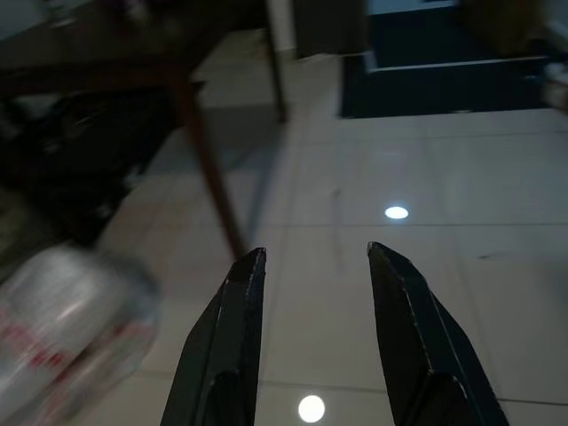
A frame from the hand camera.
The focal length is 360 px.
Could you estimate how far point [207, 329] is from the camera?
=> Somewhere near 78 millimetres.
Camera-to-point [211, 162] range?
=> Approximately 858 millimetres.
how far away is point [128, 366] from the camera in this shot
=> Maybe 956 millimetres.
Looking at this photo, is point [90, 267] farther from the camera than point [204, 323]? Yes or no?
=> Yes
